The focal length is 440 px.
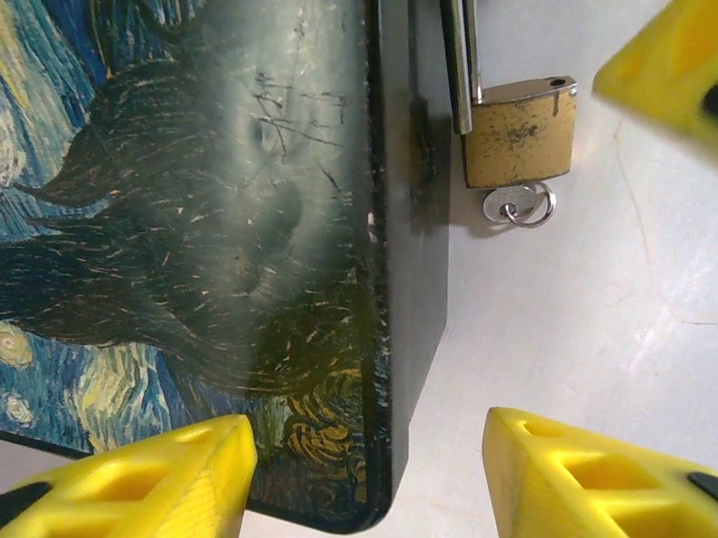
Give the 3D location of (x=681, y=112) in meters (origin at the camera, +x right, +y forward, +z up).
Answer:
(0.087, 0.118, 0.042)

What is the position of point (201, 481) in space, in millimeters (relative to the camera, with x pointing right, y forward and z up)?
(-24, 67, -33)

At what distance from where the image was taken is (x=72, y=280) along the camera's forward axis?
0.092 m

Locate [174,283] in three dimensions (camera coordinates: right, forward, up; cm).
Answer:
(-3.5, 8.4, -0.3)

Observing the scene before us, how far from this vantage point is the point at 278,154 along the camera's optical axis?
0.070 meters

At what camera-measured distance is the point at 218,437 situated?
7.8cm

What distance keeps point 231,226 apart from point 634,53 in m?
0.116

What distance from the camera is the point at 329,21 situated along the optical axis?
61mm

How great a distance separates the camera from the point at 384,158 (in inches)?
2.61

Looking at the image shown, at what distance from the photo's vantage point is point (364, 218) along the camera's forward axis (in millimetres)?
69

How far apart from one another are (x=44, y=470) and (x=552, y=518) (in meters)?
0.337

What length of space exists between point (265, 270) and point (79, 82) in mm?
45

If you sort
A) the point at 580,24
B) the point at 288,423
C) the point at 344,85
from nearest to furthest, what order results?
the point at 344,85, the point at 288,423, the point at 580,24

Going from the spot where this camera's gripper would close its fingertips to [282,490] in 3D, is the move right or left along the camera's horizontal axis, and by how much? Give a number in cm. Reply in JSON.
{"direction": "left", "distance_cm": 1.9}

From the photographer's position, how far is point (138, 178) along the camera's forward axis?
0.077 m

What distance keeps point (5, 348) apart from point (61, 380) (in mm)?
18

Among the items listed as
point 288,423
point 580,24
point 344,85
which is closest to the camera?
point 344,85

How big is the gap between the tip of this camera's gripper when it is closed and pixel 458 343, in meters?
0.076

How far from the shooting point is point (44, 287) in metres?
0.096

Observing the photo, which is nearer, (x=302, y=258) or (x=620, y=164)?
(x=302, y=258)

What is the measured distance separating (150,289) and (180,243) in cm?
1.4

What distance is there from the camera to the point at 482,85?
13.1 centimetres

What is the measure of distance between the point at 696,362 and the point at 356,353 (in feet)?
0.400

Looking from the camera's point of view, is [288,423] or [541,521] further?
[288,423]

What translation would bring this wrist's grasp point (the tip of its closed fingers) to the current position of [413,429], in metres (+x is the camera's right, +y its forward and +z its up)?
(0.020, 0.086, -0.032)

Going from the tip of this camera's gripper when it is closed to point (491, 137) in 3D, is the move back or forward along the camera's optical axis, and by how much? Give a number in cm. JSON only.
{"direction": "forward", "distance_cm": 2.4}
